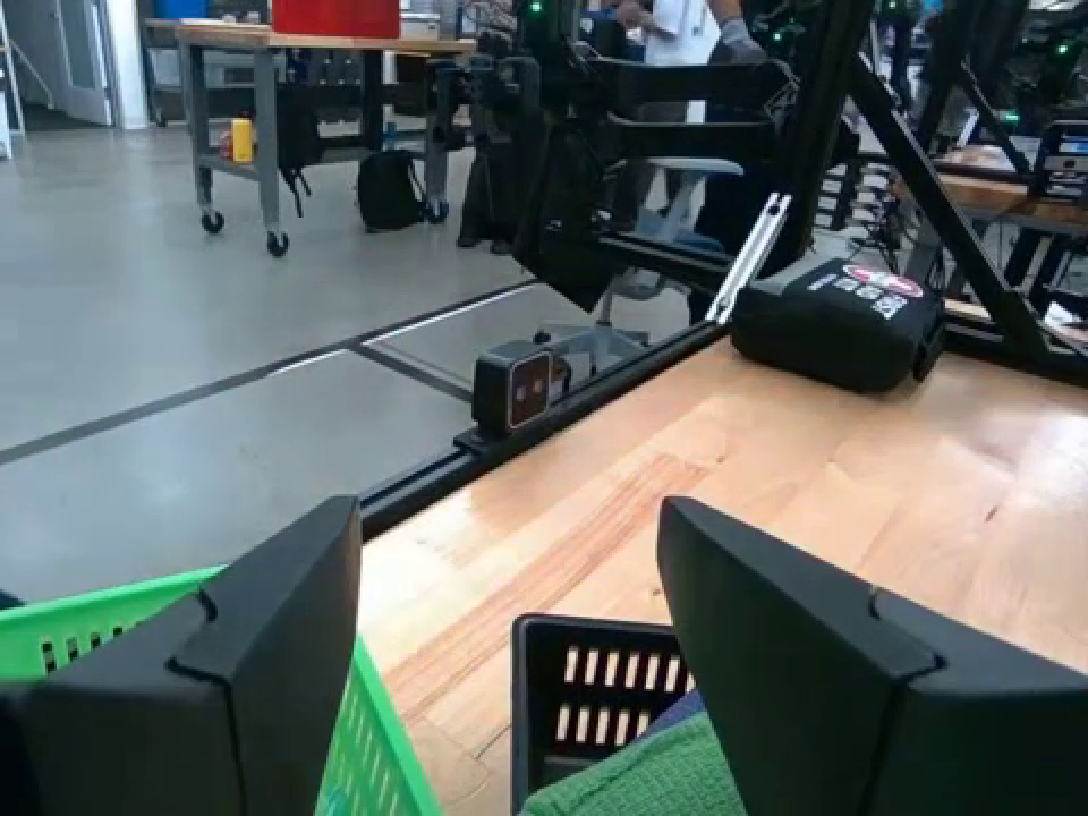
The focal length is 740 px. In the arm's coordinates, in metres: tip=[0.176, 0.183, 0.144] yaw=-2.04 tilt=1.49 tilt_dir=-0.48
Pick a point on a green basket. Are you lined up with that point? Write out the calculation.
Green basket: at (23, 642)
Where the gripper would land if lowered vertically: below the picture
Gap right in the picture: about -0.140 m
Gap up in the picture: about 0.087 m
Picture right, in the arm's axes = (cos(yaw), sin(yaw)) = (cos(-2.04), sin(-2.04)) = (-0.452, -0.892)
Picture up, in the arm's axes = (-sin(yaw), cos(yaw)) = (0.892, -0.452)
Move = gap right * picture right + gap up * picture up = -0.140 * (-0.452, -0.892) + 0.087 * (0.892, -0.452) = (0.141, 0.086) m
New position = tip + move = (0.176, 0.183) + (0.141, 0.086) = (0.317, 0.269) m
Distance to move = sqrt(0.141^2 + 0.086^2) = 0.165 m
Lined up (within 0.02 m)? 0.165 >= 0.02, so no
